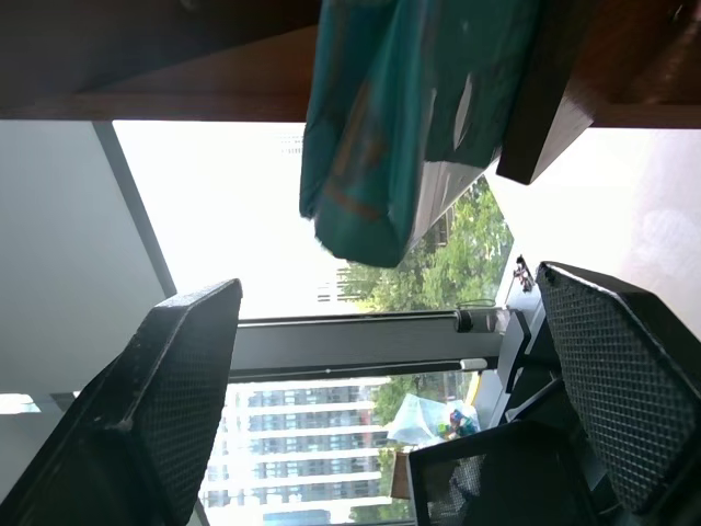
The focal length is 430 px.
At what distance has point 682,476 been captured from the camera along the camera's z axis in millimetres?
62

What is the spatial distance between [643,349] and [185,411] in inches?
2.89

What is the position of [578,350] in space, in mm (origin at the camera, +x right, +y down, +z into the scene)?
(45, 17, 85)

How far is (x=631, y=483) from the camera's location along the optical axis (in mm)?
70

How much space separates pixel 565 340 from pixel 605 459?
0.94 inches

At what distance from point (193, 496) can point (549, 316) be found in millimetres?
83

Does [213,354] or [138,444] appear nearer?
[138,444]

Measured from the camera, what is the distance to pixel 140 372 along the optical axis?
0.062m

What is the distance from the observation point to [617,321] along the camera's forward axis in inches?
2.85

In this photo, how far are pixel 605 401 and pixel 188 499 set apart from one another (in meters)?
0.074

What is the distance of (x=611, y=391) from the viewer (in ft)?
0.242

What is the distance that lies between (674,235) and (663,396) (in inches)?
10.13

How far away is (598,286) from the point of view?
0.079 meters

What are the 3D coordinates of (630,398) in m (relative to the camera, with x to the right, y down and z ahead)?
(0.045, 0.021, 0.069)

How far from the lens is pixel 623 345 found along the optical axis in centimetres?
7.0

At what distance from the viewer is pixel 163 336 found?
0.067 metres

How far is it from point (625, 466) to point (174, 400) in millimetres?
75

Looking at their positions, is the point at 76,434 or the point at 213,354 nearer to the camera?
the point at 76,434

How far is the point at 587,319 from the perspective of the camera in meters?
0.082

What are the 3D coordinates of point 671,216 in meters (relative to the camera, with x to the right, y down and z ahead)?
(0.199, -0.030, 0.265)
